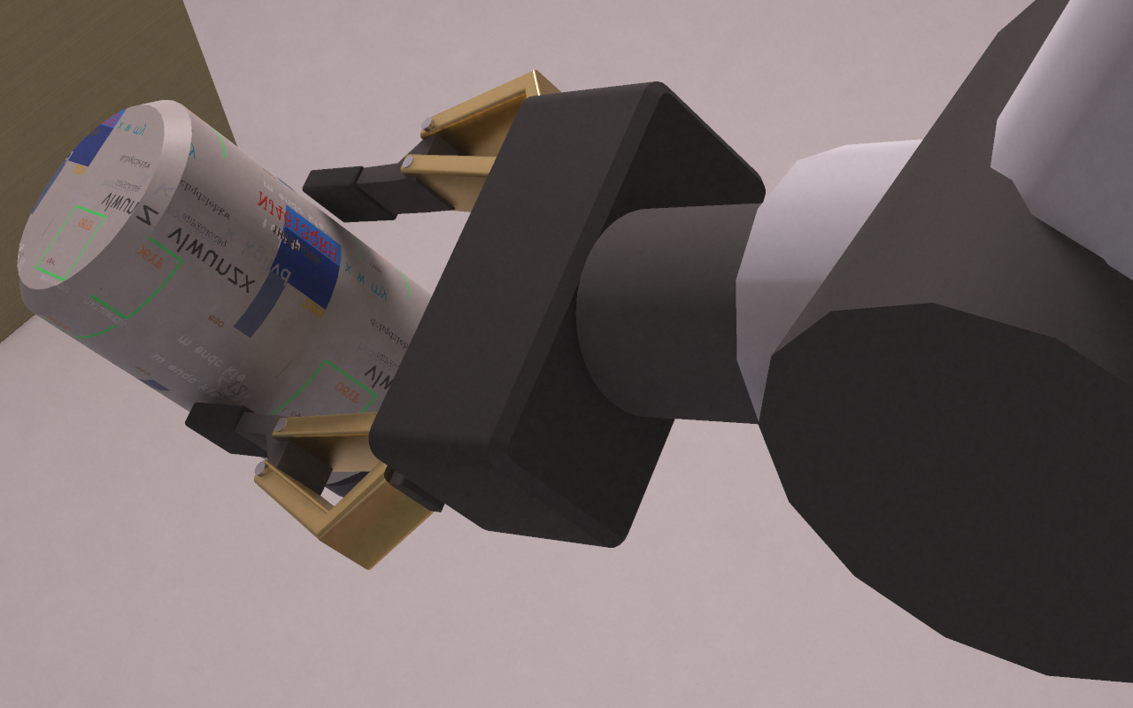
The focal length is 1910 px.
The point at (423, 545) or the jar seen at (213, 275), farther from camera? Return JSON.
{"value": "point at (423, 545)"}
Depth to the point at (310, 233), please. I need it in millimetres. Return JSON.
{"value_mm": 629}
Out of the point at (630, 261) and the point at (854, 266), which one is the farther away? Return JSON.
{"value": "point at (630, 261)"}
